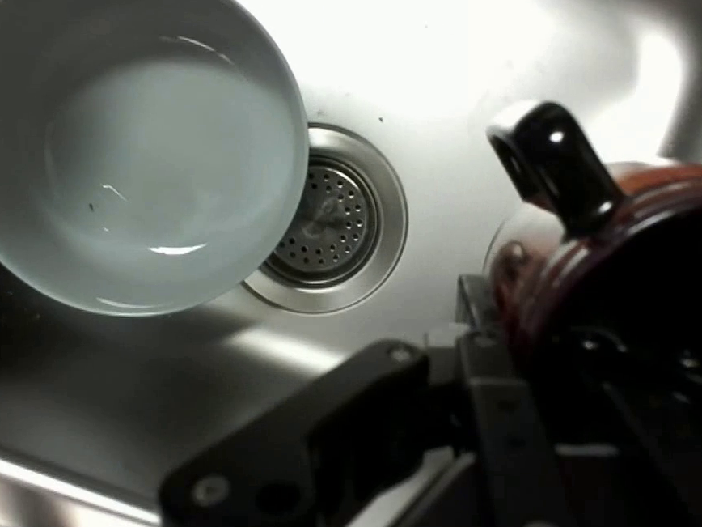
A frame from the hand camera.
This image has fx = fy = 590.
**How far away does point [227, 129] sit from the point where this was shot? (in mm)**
approx. 365 millimetres

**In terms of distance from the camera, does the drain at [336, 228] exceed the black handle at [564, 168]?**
yes

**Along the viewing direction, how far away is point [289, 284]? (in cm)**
approx. 38.4 centimetres

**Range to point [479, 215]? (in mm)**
approx. 372 millimetres

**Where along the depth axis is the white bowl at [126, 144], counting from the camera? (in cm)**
approx. 36.5 centimetres

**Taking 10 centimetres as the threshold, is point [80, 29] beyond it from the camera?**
yes

